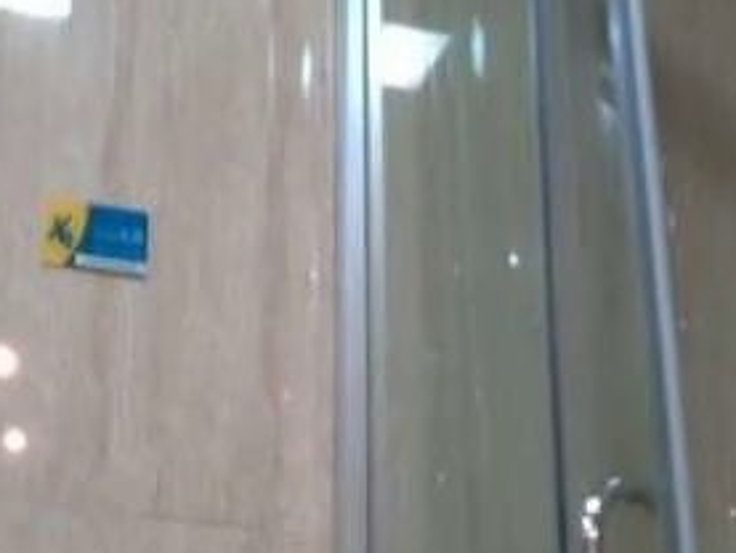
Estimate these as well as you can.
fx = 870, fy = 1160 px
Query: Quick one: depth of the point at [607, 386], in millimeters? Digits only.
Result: 616
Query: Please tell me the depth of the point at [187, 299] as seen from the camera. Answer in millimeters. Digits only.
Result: 955
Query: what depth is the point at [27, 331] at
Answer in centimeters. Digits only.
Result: 87.6
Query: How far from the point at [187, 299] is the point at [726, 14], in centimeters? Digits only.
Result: 88.8
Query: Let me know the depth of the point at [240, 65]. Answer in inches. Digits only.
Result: 41.7
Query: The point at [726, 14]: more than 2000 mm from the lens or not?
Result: no
